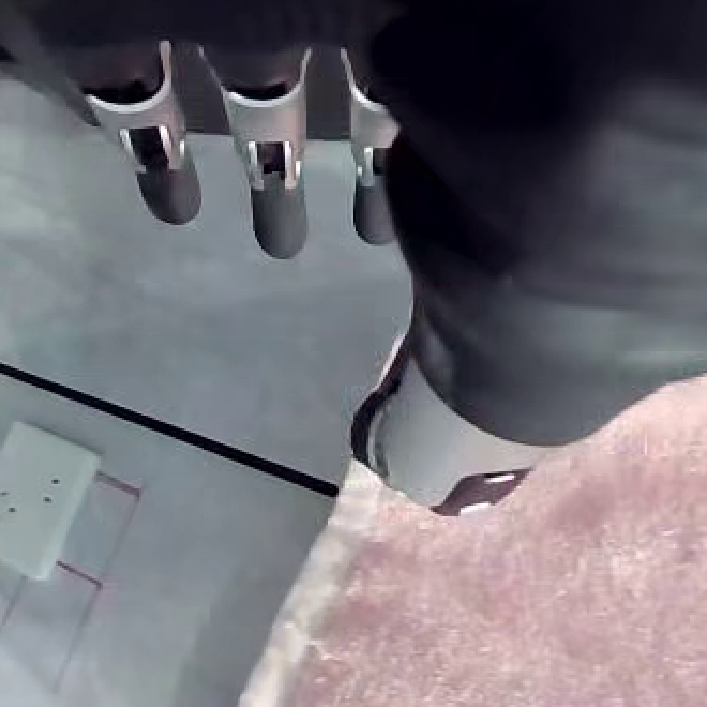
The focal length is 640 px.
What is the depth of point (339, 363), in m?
0.387
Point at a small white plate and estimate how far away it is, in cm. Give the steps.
Position in the image: (39, 500)
Endpoints: (2, 564), (59, 438)
Apparent size = √((59 - 2)² + (564 - 438)²) = 138 px
True size ≈ 9.0 cm
Depth = focal length × true size / apparent size = 640 × 9.0 / 138 = 41.7 cm
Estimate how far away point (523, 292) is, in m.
0.068
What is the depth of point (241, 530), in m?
0.374
